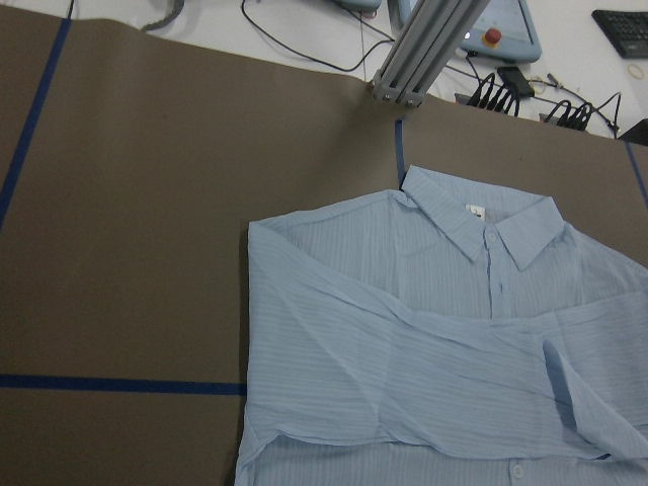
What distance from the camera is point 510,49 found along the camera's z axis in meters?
0.887

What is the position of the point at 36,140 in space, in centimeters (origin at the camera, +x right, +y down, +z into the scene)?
(-27.6, -10.1, 45.0)

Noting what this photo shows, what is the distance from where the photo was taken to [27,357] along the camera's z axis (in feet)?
1.212

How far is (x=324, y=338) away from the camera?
0.446 metres

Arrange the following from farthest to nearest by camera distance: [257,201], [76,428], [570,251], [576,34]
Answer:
[576,34] > [570,251] > [257,201] > [76,428]

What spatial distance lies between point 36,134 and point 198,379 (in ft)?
0.933

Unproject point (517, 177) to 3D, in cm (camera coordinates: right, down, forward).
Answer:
(25.7, -9.1, 62.7)

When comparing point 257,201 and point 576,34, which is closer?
point 257,201

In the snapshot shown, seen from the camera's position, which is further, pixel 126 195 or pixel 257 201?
pixel 257 201

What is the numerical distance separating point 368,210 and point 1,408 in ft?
1.238

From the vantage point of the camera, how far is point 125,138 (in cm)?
47.9

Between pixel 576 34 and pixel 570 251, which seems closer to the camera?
pixel 570 251

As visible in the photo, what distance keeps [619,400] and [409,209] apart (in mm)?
312

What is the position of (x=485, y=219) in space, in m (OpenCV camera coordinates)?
(0.196, -0.032, 0.574)

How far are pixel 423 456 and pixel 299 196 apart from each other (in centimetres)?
28.3

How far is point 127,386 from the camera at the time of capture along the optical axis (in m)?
0.381

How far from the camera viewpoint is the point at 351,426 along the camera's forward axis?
414 mm

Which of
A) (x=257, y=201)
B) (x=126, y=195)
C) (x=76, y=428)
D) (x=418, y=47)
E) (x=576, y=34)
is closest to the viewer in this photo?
(x=76, y=428)

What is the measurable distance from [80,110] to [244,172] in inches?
6.88

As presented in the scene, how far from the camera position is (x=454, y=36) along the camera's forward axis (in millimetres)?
524

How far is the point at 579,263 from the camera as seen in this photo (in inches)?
22.78

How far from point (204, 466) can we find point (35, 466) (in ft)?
0.393

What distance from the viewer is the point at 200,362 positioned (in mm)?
406
